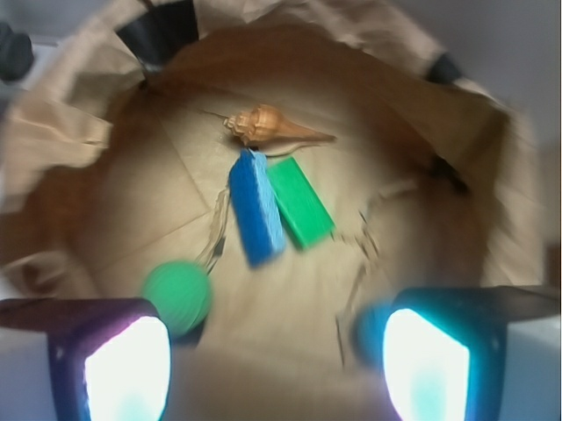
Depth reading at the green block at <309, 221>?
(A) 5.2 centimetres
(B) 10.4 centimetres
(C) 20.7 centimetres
(C)
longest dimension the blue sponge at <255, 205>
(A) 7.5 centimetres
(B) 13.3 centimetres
(A)
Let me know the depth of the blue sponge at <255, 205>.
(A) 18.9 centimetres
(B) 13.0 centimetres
(A)
